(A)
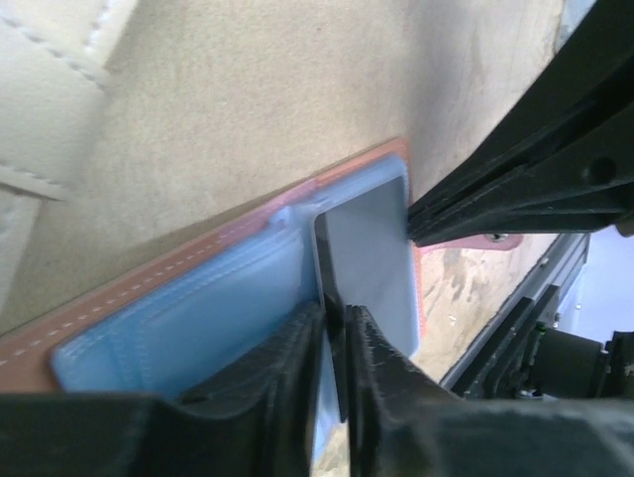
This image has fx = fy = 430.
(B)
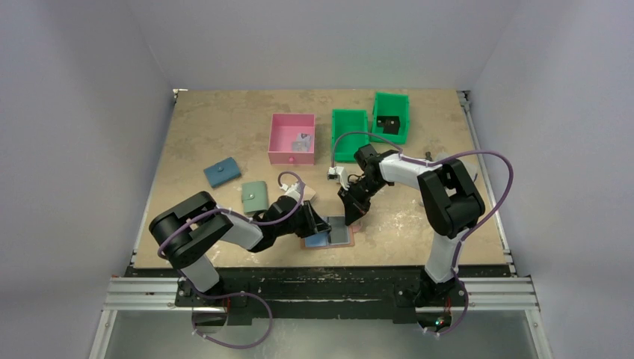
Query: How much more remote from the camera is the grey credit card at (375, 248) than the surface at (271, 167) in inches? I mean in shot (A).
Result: approx. 1.3 inches
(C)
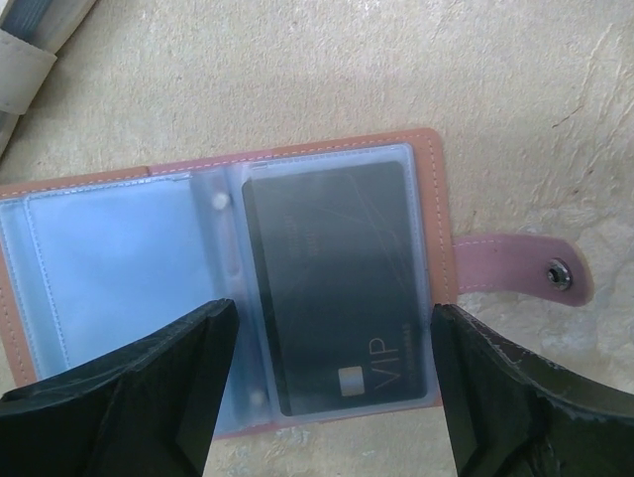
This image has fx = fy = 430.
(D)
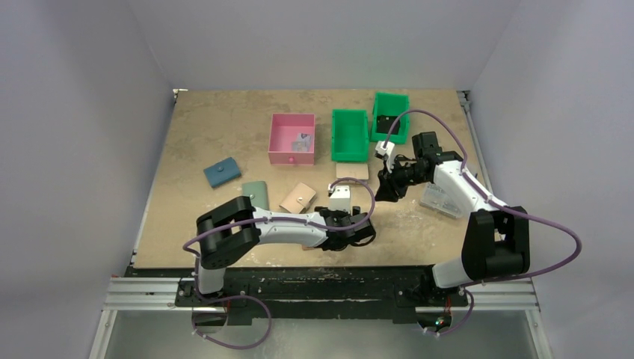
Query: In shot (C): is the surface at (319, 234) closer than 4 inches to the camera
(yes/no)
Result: no
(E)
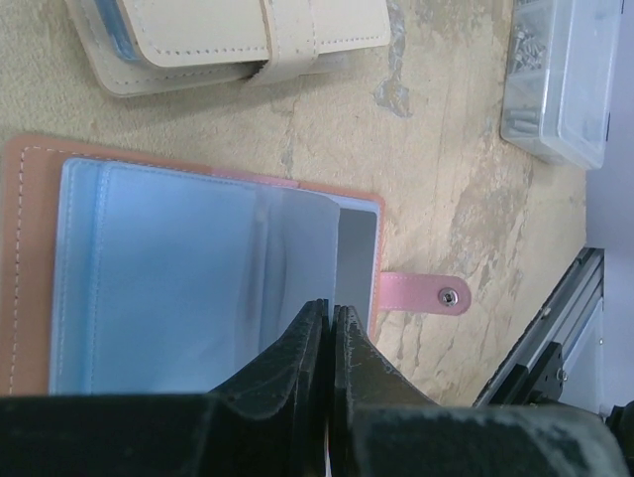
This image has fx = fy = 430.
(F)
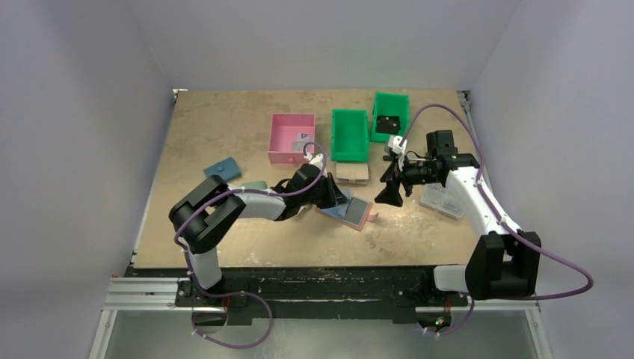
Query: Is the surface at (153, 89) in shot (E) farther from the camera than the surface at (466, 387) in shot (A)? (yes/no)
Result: no
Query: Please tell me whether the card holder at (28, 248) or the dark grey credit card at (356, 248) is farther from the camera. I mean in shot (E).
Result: the dark grey credit card
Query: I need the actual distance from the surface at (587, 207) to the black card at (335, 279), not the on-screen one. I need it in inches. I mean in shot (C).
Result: approx. 3.9 inches
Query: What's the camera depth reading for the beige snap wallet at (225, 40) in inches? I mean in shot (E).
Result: approx. 4.8 inches
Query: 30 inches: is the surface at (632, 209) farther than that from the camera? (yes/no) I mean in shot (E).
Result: no
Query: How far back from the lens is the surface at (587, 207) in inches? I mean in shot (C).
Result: approx. 6.1 inches
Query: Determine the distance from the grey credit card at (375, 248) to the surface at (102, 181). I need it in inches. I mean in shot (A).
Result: approx. 3.9 inches
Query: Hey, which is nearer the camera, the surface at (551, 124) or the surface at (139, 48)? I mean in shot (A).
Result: the surface at (139, 48)
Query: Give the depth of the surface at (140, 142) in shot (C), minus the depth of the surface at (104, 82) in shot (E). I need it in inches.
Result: 1.1 inches
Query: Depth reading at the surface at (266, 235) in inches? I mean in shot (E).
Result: approx. 6.8 inches
